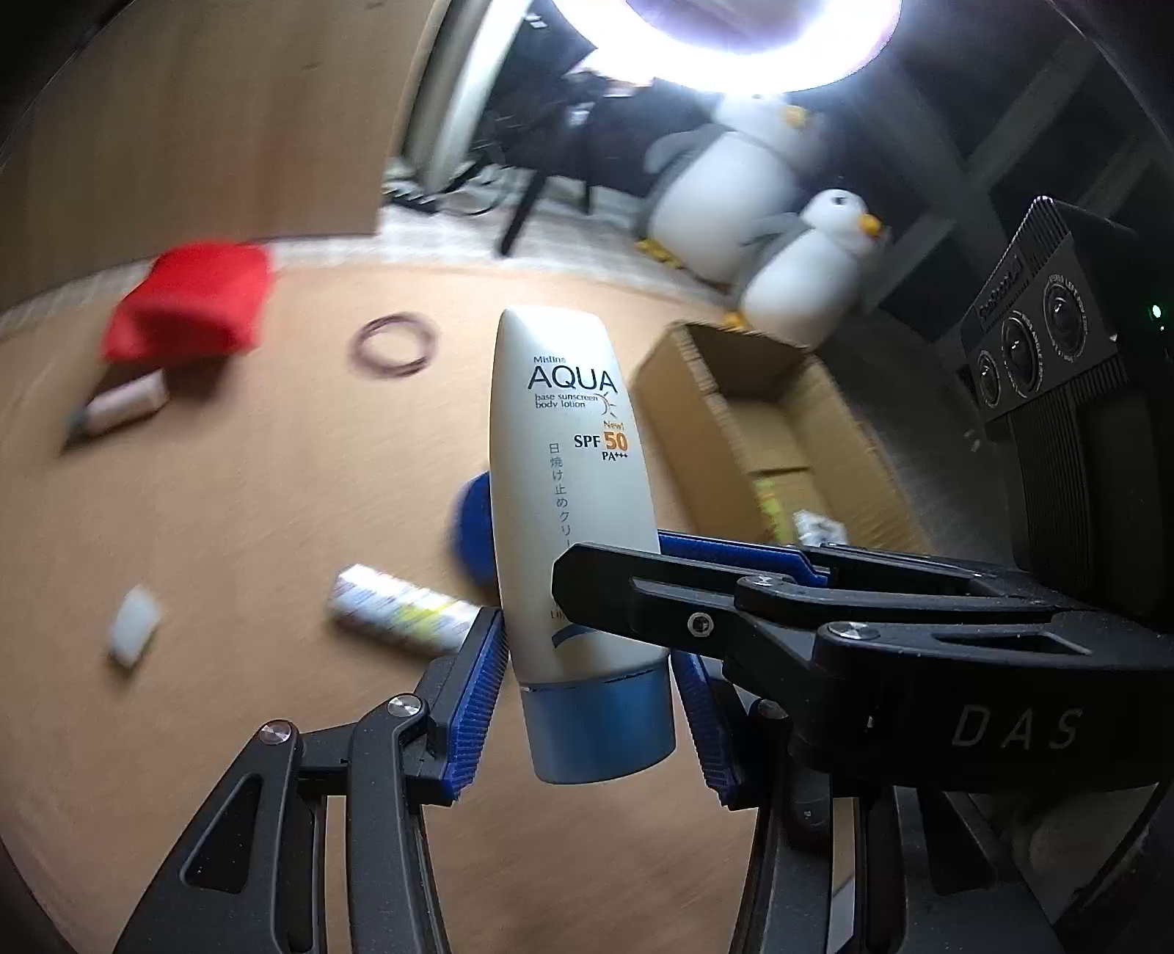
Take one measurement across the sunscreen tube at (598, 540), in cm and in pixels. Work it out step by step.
Actual span ~ 4.4 cm
Endpoints: (494, 549), (657, 536)
Apparent span = sqrt((657 - 494)**2 + (549 - 536)**2) = 164 px
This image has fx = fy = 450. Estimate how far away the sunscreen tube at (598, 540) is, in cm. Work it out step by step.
Distance = focal length * actual span / apparent span = 450 * 4.4 / 164 = 12.1 cm
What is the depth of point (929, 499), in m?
0.50
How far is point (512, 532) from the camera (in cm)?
11.6
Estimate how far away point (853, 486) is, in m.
0.33
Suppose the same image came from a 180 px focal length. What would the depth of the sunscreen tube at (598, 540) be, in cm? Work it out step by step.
Distance = focal length * actual span / apparent span = 180 * 4.4 / 164 = 4.8 cm
